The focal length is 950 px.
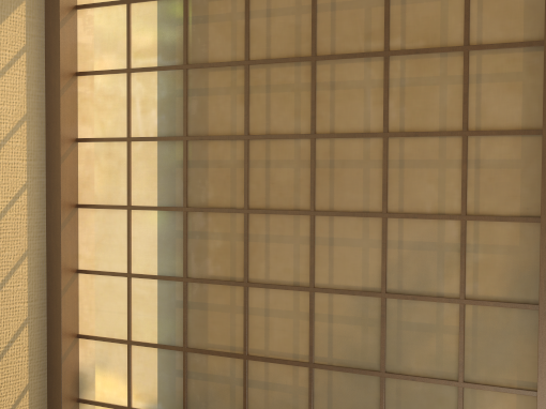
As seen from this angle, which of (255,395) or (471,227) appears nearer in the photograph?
(471,227)

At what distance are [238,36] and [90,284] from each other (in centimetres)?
111

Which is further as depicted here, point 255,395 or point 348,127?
point 255,395

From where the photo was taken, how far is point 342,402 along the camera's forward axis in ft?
10.0

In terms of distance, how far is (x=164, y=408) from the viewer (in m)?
3.43

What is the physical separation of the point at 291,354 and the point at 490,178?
89 centimetres

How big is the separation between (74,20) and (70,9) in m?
0.05

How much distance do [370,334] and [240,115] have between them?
86 cm

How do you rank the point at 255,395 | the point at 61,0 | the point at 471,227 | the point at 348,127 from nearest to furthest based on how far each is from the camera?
1. the point at 471,227
2. the point at 348,127
3. the point at 255,395
4. the point at 61,0

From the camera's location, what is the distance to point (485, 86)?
2.79 meters

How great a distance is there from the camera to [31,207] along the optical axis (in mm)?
3509

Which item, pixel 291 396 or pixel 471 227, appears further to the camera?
pixel 291 396

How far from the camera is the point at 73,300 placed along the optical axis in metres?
3.60

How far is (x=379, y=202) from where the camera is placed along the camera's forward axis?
9.75 feet

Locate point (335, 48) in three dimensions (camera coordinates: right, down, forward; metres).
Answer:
(0.20, -0.50, 3.04)

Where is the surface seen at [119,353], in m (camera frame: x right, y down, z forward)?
(-0.57, 0.56, 3.53)

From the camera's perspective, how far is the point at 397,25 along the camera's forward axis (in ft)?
9.59

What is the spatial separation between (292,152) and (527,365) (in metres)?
1.00

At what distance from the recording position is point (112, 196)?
352cm

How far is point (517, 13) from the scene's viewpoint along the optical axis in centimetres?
273

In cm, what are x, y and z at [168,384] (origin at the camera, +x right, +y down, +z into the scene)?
(-38, 65, 341)

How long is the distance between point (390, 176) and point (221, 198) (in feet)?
2.09

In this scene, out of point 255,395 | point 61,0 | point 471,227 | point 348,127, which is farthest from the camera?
point 61,0
